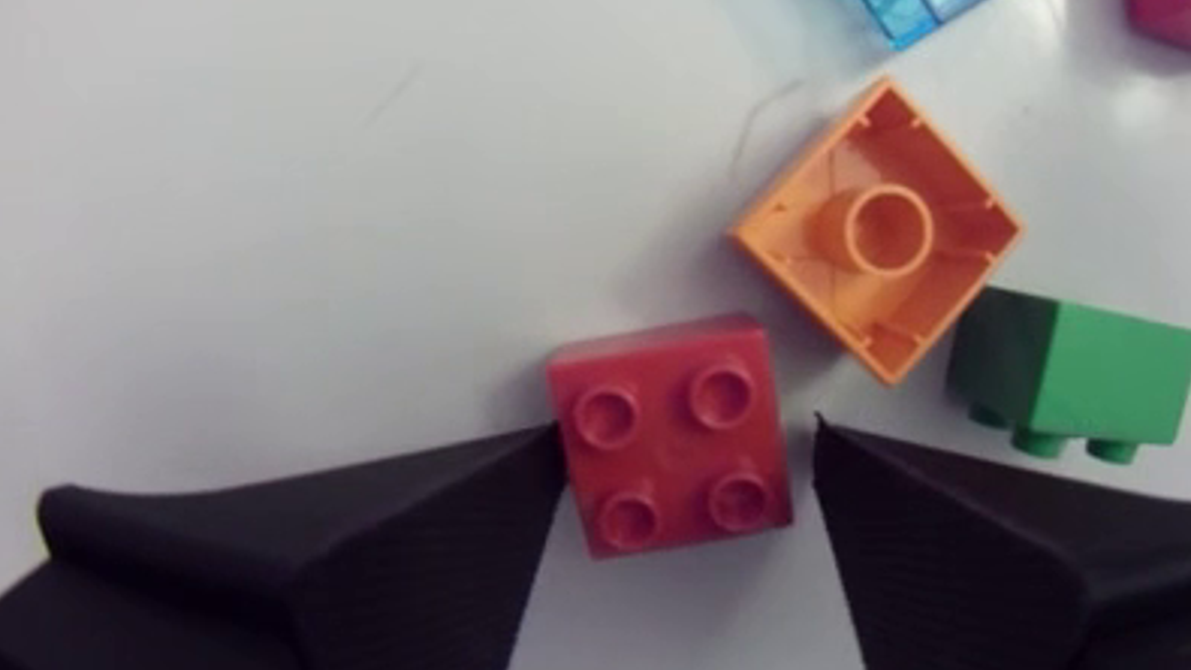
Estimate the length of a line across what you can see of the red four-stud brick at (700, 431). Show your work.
Real span ≈ 3.1 cm
Endpoints: (566, 456), (779, 417)
Apparent span = √((779 − 566)² + (456 − 417)²) = 217 px
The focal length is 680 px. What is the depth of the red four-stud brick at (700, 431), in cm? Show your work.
Depth = focal length × real span / apparent span = 680 × 3.1 / 217 = 9.7 cm
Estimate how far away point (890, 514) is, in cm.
7.6
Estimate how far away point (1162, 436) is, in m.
0.086
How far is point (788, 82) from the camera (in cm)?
11.1
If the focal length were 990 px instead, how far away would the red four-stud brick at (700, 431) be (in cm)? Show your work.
Depth = focal length × real span / apparent span = 990 × 3.1 / 217 = 14.1 cm
